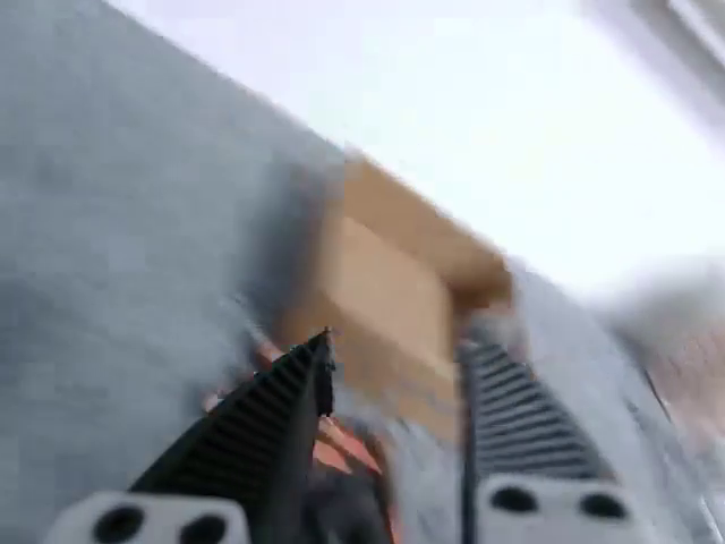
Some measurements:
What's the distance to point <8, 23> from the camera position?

11.9 in

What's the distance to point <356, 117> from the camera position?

17.4 in

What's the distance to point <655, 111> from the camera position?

16.9 in

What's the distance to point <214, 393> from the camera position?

9.6 in

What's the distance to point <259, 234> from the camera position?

12.9 in

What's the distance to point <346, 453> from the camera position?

10.2 in

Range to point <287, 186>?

14.8 in

